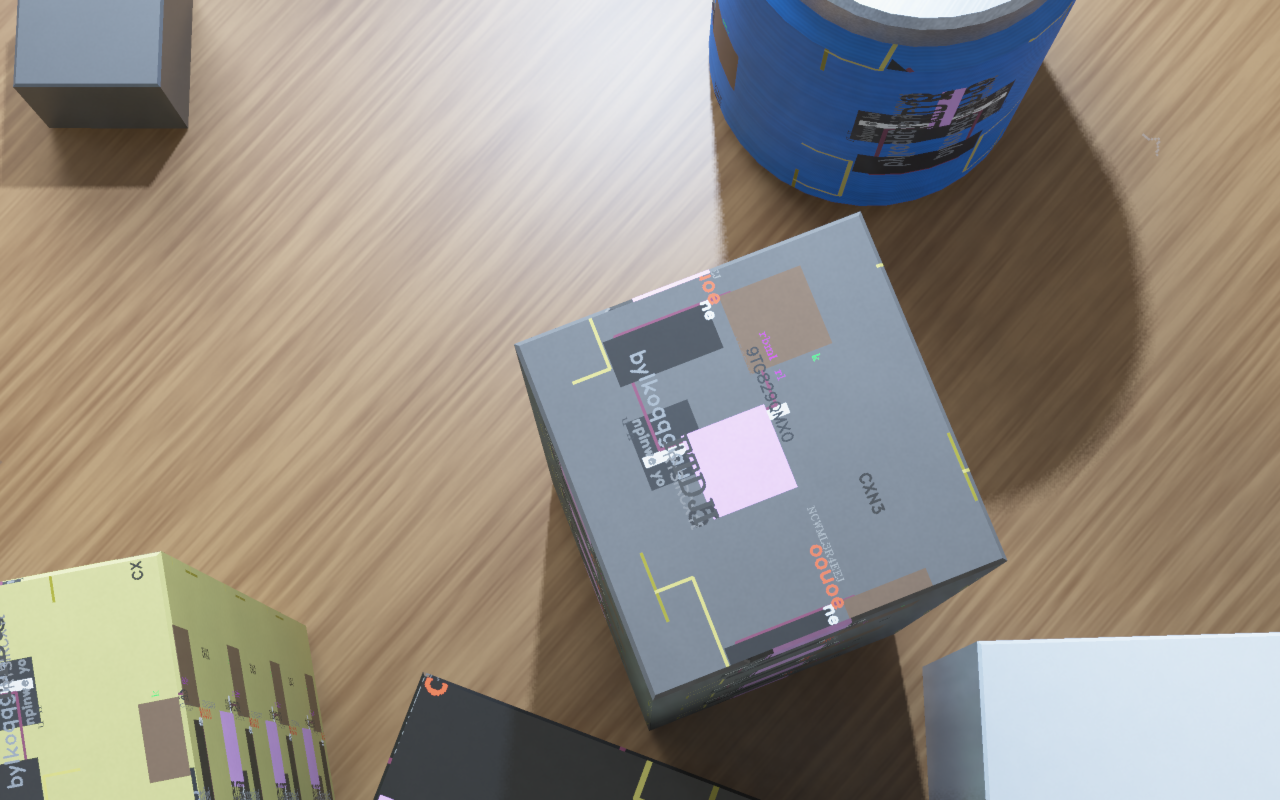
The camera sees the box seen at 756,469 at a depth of 0.415 m.
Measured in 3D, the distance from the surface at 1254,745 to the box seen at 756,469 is 0.150 m.
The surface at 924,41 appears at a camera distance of 0.488 m.
